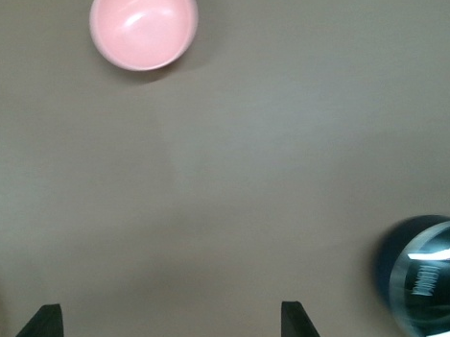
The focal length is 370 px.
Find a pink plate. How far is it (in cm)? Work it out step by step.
Pixel: (144, 9)
Endpoints: (89, 18), (197, 18)
Size in pixels = 197 - 89 = 108 px
Physical size ~ 14.6 cm
Depth = focal length * physical size / size in pixels = 370 * 14.6 / 108 = 50.0 cm
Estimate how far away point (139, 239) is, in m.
0.56
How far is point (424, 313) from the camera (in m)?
0.43
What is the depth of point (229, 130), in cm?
54.5
